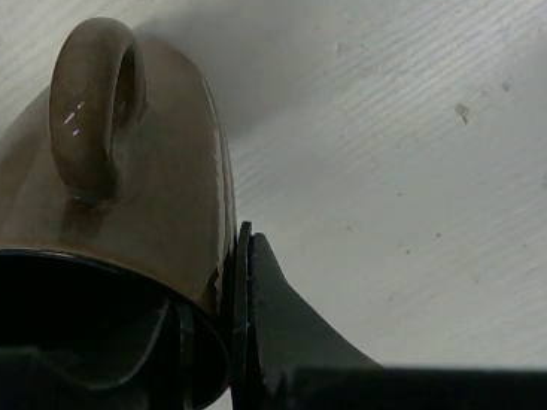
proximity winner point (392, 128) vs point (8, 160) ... point (8, 160)
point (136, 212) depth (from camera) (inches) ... 4.1
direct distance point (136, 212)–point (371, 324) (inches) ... 5.6
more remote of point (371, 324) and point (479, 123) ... point (371, 324)
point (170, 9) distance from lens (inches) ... 6.7
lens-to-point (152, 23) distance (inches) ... 6.8
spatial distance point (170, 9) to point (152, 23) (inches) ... 0.3
